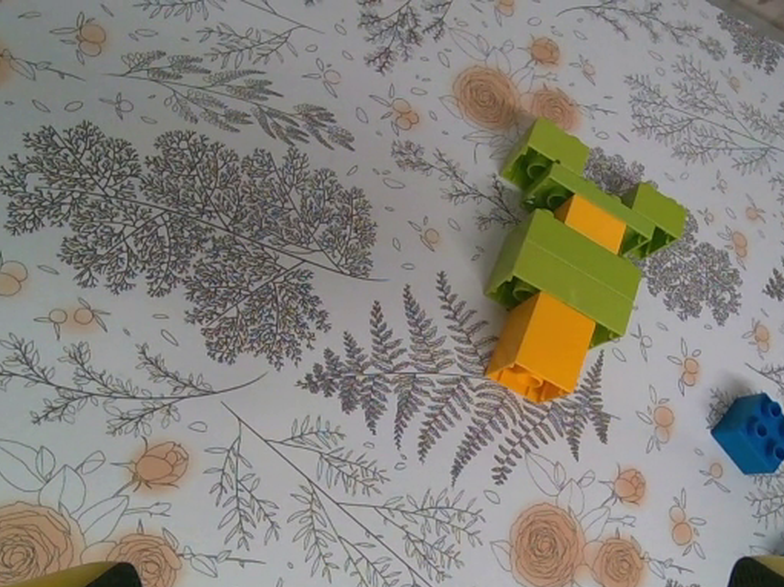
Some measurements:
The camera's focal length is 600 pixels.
the blue brick at pixel <752, 432> width estimate	0.034 metres
